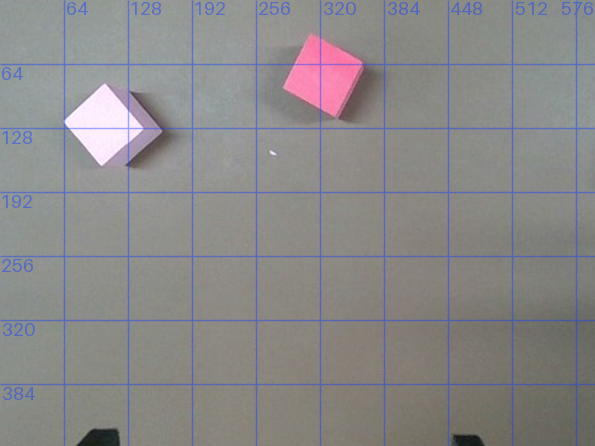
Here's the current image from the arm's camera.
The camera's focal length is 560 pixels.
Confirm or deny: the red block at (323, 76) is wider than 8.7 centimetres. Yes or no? no
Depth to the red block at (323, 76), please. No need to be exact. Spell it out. fifty-five centimetres
